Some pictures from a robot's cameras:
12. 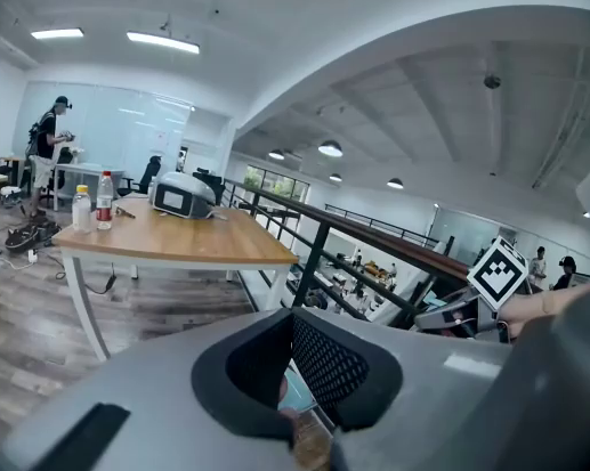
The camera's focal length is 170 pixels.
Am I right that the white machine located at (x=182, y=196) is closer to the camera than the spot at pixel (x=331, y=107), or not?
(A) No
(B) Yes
(B)

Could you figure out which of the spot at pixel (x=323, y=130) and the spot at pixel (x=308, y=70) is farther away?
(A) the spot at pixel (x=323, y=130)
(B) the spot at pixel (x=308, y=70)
(A)

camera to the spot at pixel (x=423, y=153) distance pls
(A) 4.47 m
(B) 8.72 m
(A)

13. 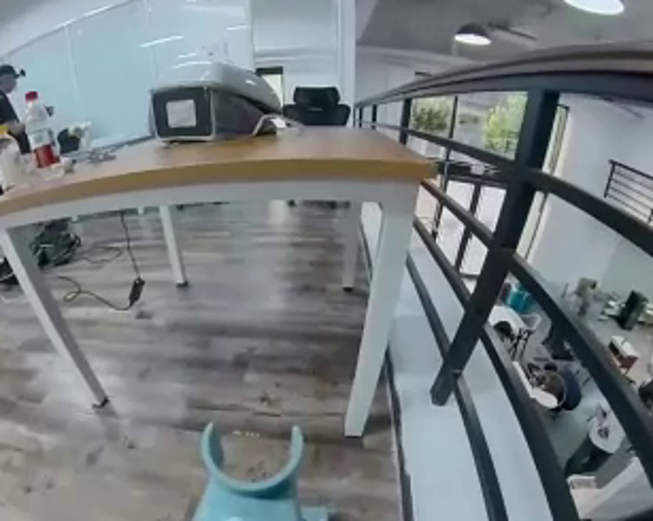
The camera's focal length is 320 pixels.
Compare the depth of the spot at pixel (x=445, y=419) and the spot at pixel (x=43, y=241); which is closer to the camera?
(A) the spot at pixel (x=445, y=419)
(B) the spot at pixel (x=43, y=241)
(A)

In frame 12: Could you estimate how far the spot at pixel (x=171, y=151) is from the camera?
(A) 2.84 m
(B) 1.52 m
(A)

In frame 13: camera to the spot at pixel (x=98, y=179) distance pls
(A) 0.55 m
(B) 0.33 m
(A)

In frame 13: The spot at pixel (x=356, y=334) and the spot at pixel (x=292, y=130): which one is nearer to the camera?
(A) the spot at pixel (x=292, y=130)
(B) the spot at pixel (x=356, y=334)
(A)

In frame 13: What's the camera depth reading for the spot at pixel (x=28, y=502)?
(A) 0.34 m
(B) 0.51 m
(B)

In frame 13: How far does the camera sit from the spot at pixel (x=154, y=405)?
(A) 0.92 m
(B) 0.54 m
(A)

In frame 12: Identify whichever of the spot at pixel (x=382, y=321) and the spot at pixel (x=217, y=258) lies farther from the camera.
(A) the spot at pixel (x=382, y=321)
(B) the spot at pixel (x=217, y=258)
(A)

